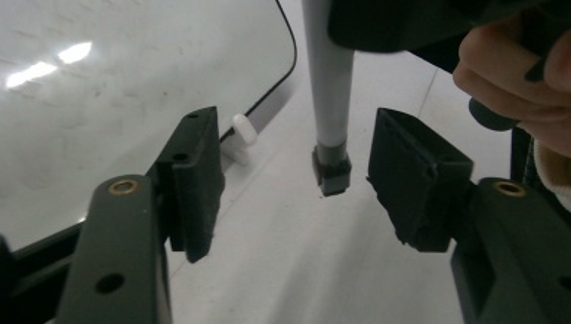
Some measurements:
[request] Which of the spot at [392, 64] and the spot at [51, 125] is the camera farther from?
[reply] the spot at [392, 64]
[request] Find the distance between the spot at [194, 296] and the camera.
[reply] approximately 16.9 centimeters
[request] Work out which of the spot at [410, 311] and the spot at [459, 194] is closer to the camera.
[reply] the spot at [459, 194]
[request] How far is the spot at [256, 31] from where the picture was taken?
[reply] approximately 24.5 centimeters
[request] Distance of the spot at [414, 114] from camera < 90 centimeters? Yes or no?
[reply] yes
